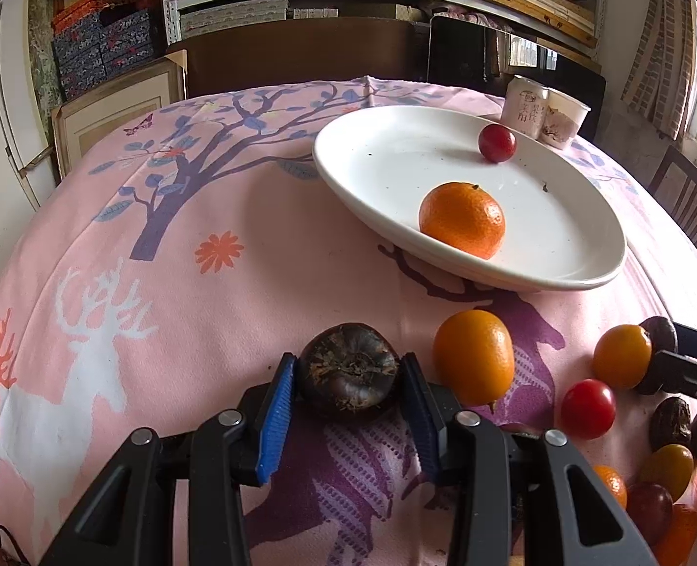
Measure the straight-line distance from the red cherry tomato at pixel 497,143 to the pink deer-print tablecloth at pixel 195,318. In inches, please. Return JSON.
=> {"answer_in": 11.4}
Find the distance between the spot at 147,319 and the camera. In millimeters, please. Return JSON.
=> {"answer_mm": 139}
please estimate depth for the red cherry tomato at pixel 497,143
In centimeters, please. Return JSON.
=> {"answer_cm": 24.5}
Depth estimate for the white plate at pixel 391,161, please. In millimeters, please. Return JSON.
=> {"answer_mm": 240}
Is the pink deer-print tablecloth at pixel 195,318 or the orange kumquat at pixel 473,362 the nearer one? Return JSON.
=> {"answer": "orange kumquat"}
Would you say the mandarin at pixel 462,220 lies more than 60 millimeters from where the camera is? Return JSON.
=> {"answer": true}
